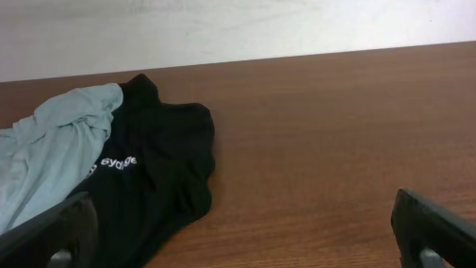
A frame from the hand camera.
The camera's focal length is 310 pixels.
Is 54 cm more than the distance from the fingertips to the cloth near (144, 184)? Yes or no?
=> Yes
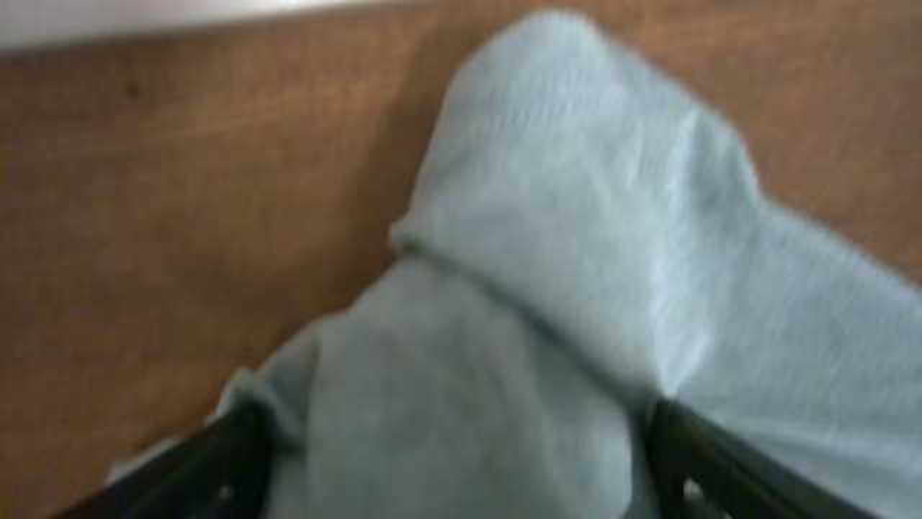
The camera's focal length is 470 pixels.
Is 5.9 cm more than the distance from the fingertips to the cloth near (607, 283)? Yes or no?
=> Yes
